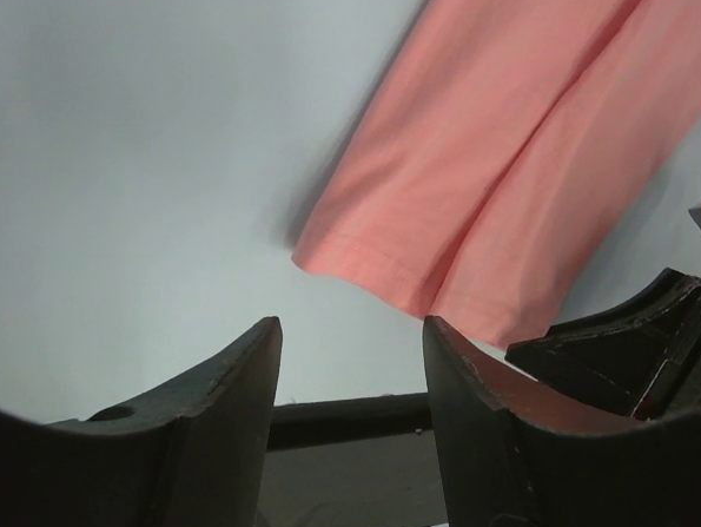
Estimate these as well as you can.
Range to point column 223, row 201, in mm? 229 mm
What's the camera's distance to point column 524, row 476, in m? 0.063 m
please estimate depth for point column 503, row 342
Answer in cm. 32.3 cm
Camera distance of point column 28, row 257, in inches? 8.3 in
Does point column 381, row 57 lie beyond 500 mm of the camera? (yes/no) no
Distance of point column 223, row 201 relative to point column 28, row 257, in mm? 91 mm
